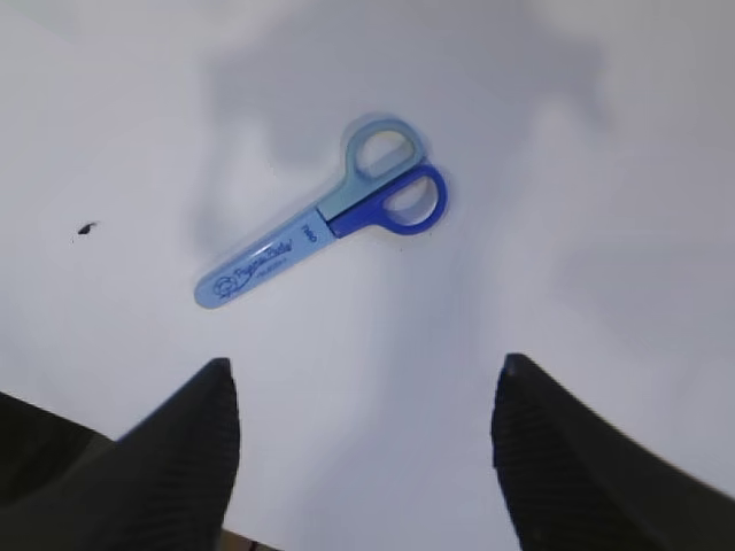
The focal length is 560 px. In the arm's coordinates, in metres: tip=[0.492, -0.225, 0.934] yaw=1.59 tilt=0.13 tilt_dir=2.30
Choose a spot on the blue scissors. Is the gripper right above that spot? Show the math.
Blue scissors: at (323, 224)
Where the gripper would land: (329, 210)
Offset right in the image ≈ -0.003 m
Offset up in the image ≈ -0.006 m
Image right, in the arm's axes = (cos(yaw), sin(yaw)) = (cos(1.59), sin(1.59)) = (-0.019, 1.000)
Image up, in the arm's axes = (-sin(yaw), cos(yaw)) = (-1.000, -0.019)
Move = offset right * image right + offset up * image up = -0.003 * (-0.019, 1.000) + (-0.006) * (-1.000, -0.019) = (0.006, -0.003) m
New position = tip + move = (0.492, -0.225) + (0.006, -0.003) = (0.498, -0.228) m
Distance to move = sqrt(0.006^2 + (-0.003)^2) = 0.007 m
Lined up (within 0.02 m)? 0.007 < 0.02, so yes
